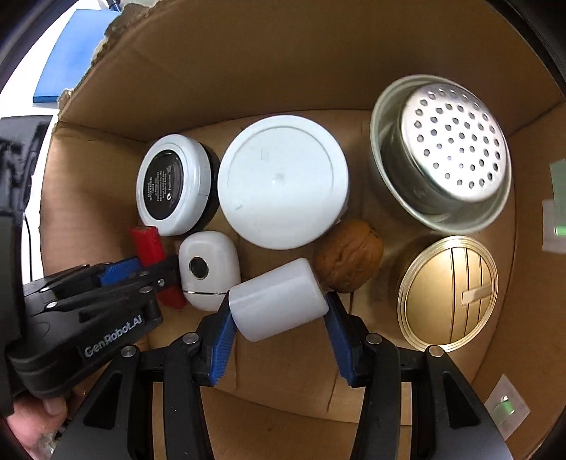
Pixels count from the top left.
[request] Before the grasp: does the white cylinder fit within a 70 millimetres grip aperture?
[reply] Yes.
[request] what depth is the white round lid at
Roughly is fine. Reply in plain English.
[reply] Looks like 82 millimetres.
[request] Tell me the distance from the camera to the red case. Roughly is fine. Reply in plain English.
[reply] Its depth is about 124 millimetres.
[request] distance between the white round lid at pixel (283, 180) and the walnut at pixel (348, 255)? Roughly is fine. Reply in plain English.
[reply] I'd say 42 millimetres.
